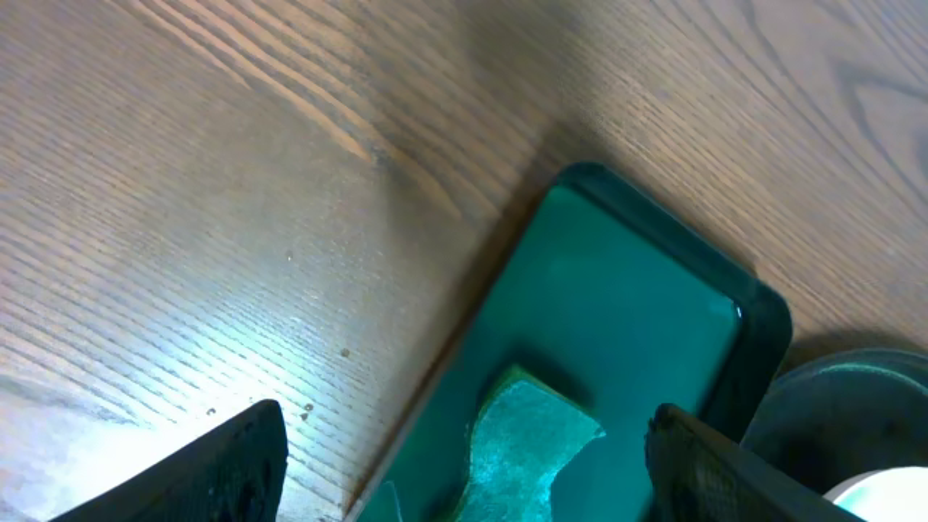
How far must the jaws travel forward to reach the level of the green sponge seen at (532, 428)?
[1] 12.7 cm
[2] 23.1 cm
1
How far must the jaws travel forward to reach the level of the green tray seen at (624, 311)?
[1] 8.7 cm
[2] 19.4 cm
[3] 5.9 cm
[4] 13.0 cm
2
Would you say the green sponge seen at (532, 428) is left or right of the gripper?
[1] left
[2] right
2
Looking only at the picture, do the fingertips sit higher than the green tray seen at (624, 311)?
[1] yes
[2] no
2
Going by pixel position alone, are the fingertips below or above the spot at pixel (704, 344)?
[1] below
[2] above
1
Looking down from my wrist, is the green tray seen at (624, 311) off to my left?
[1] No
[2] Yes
1
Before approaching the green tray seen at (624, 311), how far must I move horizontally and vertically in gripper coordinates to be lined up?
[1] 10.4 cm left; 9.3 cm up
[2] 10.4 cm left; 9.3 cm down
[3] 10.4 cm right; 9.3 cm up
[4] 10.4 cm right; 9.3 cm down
4
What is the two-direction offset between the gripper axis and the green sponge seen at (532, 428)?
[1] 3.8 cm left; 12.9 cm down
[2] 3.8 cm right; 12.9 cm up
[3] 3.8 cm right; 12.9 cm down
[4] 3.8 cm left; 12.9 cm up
3
